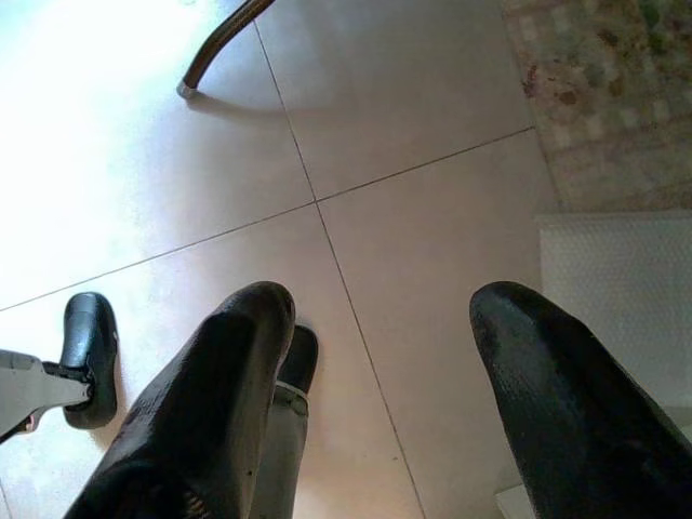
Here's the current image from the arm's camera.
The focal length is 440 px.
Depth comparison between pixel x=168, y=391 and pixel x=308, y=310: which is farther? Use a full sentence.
Of pixel x=168, y=391 and pixel x=308, y=310, the one farther from the camera is pixel x=308, y=310.
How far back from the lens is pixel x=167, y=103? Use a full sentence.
The camera is separated from pixel x=167, y=103 by 651mm.
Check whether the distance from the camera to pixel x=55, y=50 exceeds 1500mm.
no
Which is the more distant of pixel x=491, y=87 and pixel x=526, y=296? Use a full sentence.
In terms of distance to the camera, between pixel x=491, y=87 and pixel x=526, y=296 the larger belongs to pixel x=491, y=87.
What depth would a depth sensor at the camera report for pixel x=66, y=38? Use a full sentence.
The distance between the camera and pixel x=66, y=38 comes out to 656mm.
